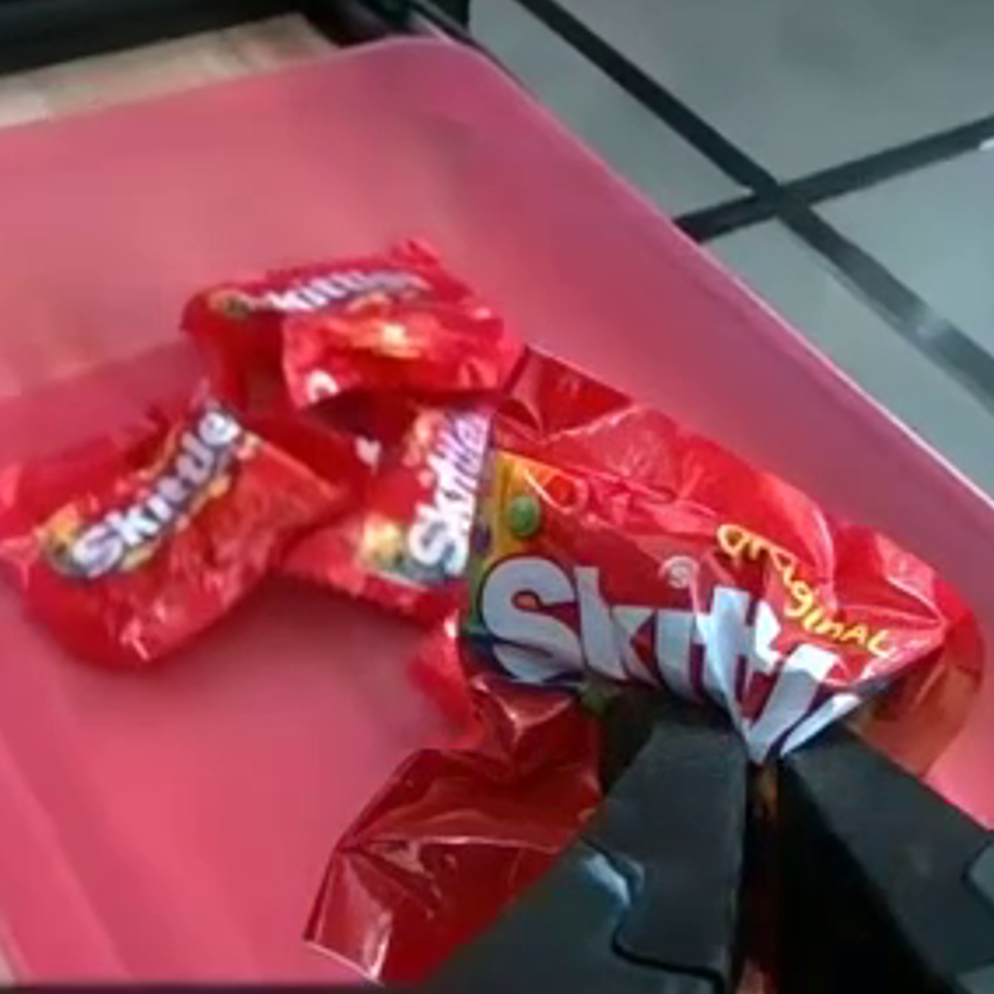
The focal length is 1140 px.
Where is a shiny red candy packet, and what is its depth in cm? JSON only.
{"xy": [141, 530], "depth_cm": 25.9}
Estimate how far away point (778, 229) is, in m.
1.861
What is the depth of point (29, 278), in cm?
28.4
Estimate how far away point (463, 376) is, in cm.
30.3
